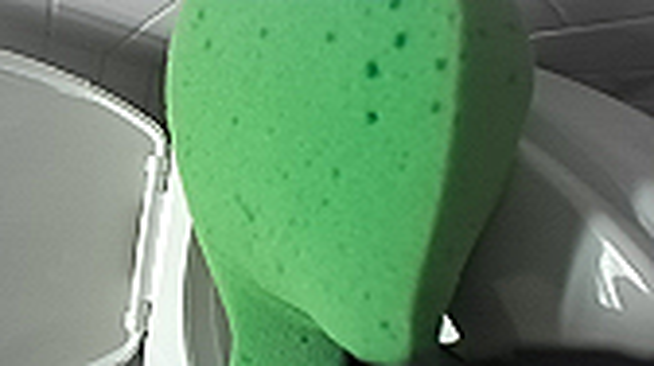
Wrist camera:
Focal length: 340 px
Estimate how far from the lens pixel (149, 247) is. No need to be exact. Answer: 39cm
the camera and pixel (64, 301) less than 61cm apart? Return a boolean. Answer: true
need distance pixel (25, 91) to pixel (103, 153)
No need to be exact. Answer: 9cm
